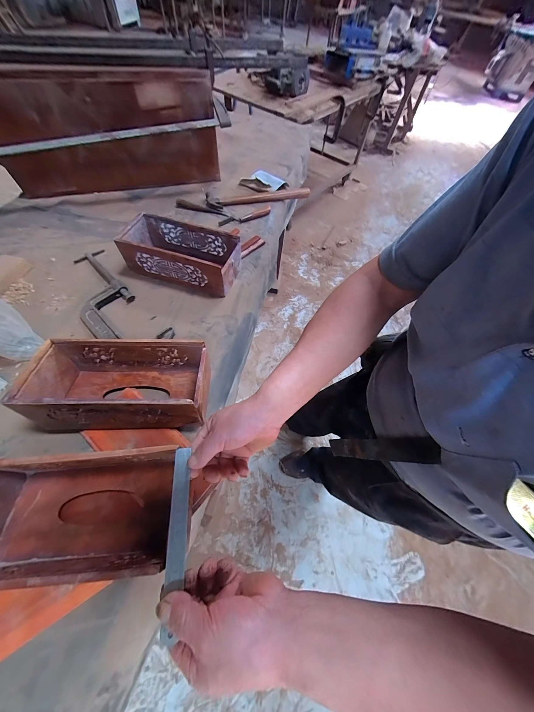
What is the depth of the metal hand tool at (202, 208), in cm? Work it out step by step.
Edge pixels: (175, 204), (228, 215)
True span across the view ≈ 17.2 cm
Span in the image = sqrt((228 - 175)^2 + (215 - 204)^2) = 54 px
Focal length ≈ 230 px
Depth = focal length * true span / span in the image = 230 * 17.2 / 54 = 73.3 cm
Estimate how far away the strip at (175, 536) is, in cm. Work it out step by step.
Edge pixels: (186, 447), (166, 647)
True span across the view ≈ 22.6 cm
Span in the image = sqrt((186 - 166)^2 + (647 - 447)^2) = 201 px
Depth = focal length * true span / span in the image = 230 * 22.6 / 201 = 25.9 cm
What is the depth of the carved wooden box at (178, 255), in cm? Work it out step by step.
Edge pixels: (118, 235), (238, 273)
True span across the view ≈ 31.3 cm
Span in the image = sqrt((238 - 118)^2 + (273 - 235)^2) = 126 px
Depth = focal length * true span / span in the image = 230 * 31.3 / 126 = 57.1 cm
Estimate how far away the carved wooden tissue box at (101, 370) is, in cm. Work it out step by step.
Edge pixels: (7, 388), (209, 387)
True span across the view ≈ 34.6 cm
Span in the image = sqrt((209 - 7)^2 + (388 - 387)^2) = 202 px
Depth = focal length * true span / span in the image = 230 * 34.6 / 202 = 39.4 cm
